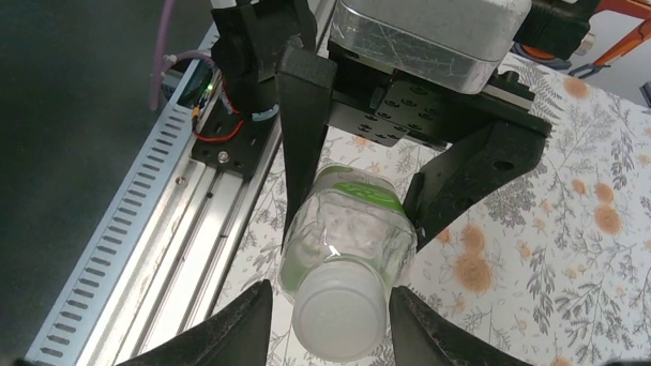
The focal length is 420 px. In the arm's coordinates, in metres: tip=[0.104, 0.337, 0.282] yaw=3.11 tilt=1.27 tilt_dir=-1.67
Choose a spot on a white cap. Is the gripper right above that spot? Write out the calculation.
White cap: at (341, 306)
Where the gripper would land: (330, 294)
Error right in the picture ≈ 0.002 m
Error up in the picture ≈ -0.006 m
Picture right, in the arm's axes = (cos(yaw), sin(yaw)) = (cos(3.11), sin(3.11)) = (-1.000, 0.032)
Picture up, in the arm's axes = (-sin(yaw), cos(yaw)) = (-0.032, -1.000)
Move = error right × picture right + error up × picture up = 0.002 × (-1.000, 0.032) + (-0.006) × (-0.032, -1.000) = (-0.002, 0.006) m
Goal = tip + move = (0.104, 0.337) + (-0.002, 0.006) = (0.102, 0.343) m
Distance to move = √((-0.002)² + 0.006²) = 0.006 m
Lined up (within 0.02 m)? 0.006 < 0.02, so yes
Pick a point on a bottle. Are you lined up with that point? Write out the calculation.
Bottle: at (350, 241)
Where the gripper would land: (330, 294)
Error right in the picture ≈ 0.010 m
Error up in the picture ≈ 0.024 m
Picture right, in the arm's axes = (cos(yaw), sin(yaw)) = (cos(3.11), sin(3.11)) = (-1.000, 0.032)
Picture up, in the arm's axes = (-sin(yaw), cos(yaw)) = (-0.032, -1.000)
Move = error right × picture right + error up × picture up = 0.010 × (-1.000, 0.032) + 0.024 × (-0.032, -1.000) = (-0.011, -0.024) m
Goal = tip + move = (0.104, 0.337) + (-0.011, -0.024) = (0.093, 0.313) m
Distance to move = √((-0.011)² + (-0.024)²) = 0.026 m
Lined up (within 0.02 m)? 0.026 ≥ 0.02, so no
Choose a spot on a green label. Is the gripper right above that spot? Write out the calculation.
Green label: at (374, 194)
Where the gripper would land: (330, 294)
Error right in the picture ≈ 0.026 m
Error up in the picture ≈ 0.057 m
Picture right, in the arm's axes = (cos(yaw), sin(yaw)) = (cos(3.11), sin(3.11)) = (-1.000, 0.032)
Picture up, in the arm's axes = (-sin(yaw), cos(yaw)) = (-0.032, -1.000)
Move = error right × picture right + error up × picture up = 0.026 × (-1.000, 0.032) + 0.057 × (-0.032, -1.000) = (-0.028, -0.056) m
Goal = tip + move = (0.104, 0.337) + (-0.028, -0.056) = (0.076, 0.281) m
Distance to move = √((-0.028)² + (-0.056)²) = 0.063 m
Lined up (within 0.02 m)? 0.063 ≥ 0.02, so no
